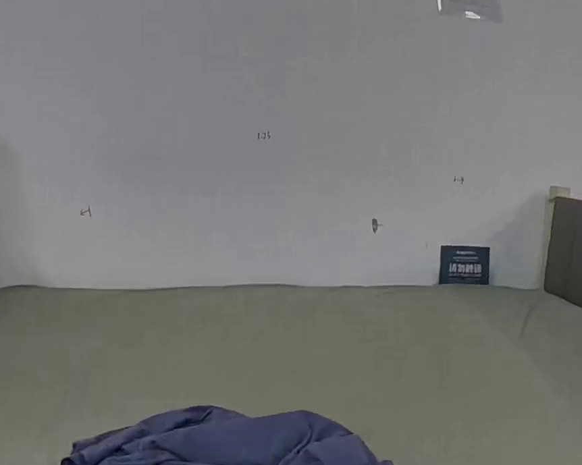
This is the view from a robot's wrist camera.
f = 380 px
Which of point (255, 445) and point (88, 241) is the camera farther from? Answer in JSON. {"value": "point (88, 241)"}
Tell me how far into the scene point (61, 169) sits, measured from the camera. Answer in cm. Answer in JSON. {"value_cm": 121.6}
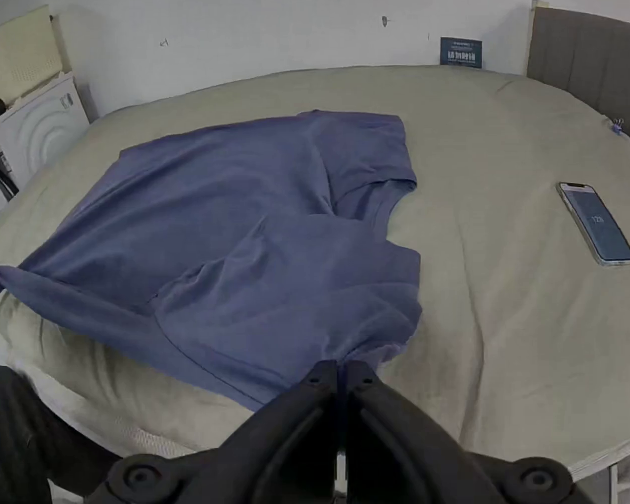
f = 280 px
Which of point (536, 378) and point (183, 41) is the camera farther from? Answer in JSON. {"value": "point (183, 41)"}
Tell me how far into the scene point (553, 247) sits, measured from the camera. Answer in cm. Answer in JSON. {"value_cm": 23.0}
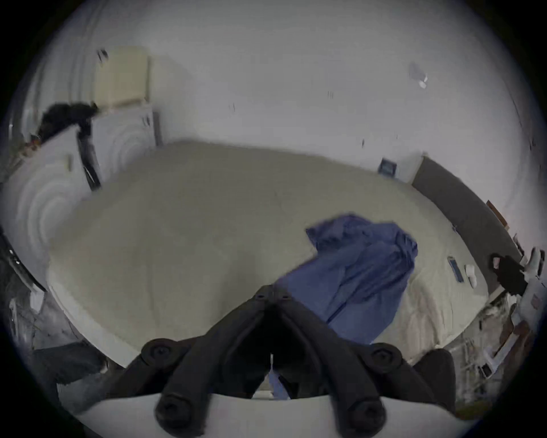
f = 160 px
Which of point (301, 80) and point (159, 116) is the camera farther from? Answer in JSON. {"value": "point (159, 116)"}
Tell me how far into the scene point (280, 152) sits, measured from the camera. Answer in cm. Answer in JSON. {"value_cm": 97.3}
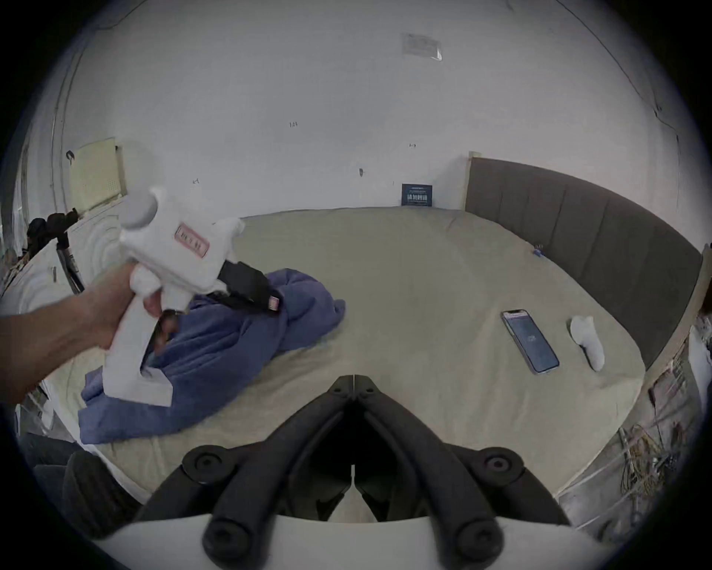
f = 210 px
Which of point (428, 134) and point (520, 396) is the camera farther from? Answer in JSON. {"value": "point (428, 134)"}
Tell me how far into the scene point (389, 295) sits, measured from the camera. Answer in cm. Answer in JSON. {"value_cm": 40.5}
